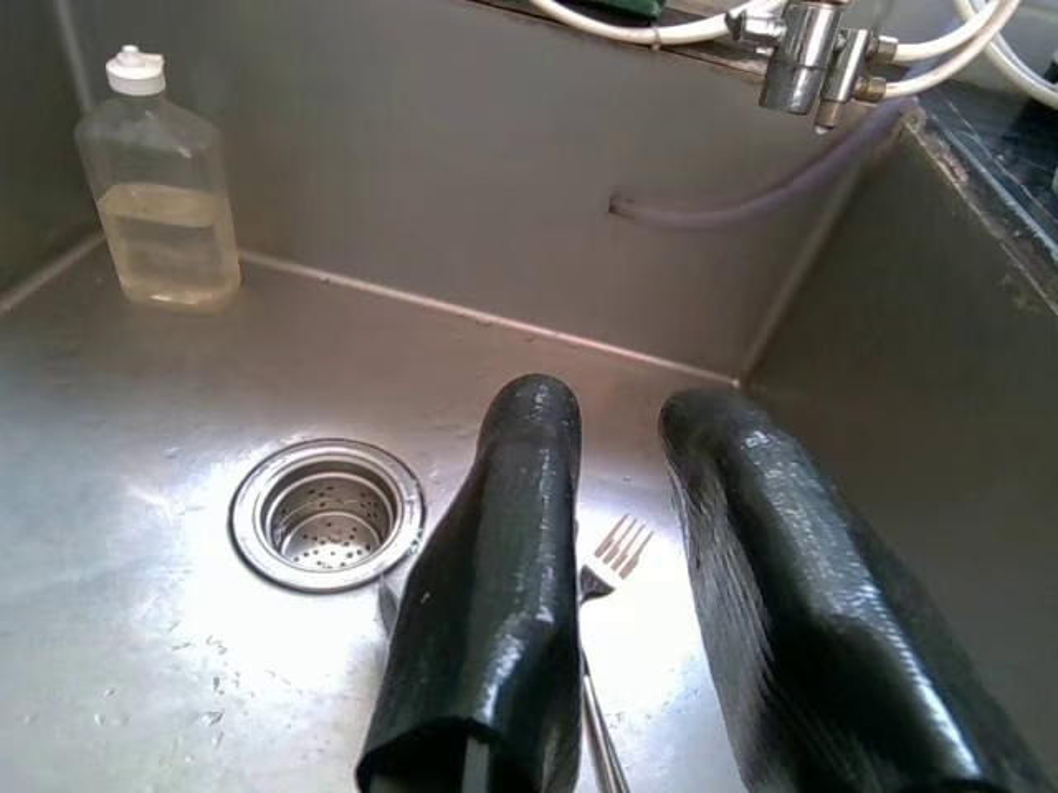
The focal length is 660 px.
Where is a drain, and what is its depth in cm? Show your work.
Position in the image: (328, 512)
Edges: (232, 515), (422, 515)
Size in pixels = 422 − 232 = 190 px
Actual size ≈ 10.4 cm
Depth = focal length × actual size ÷ size in pixels = 660 × 10.4 ÷ 190 = 36.1 cm
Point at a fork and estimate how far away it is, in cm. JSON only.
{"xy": [619, 552], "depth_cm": 38.8}
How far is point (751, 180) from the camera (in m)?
0.412
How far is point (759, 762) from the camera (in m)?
0.063
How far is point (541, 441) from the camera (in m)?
0.074
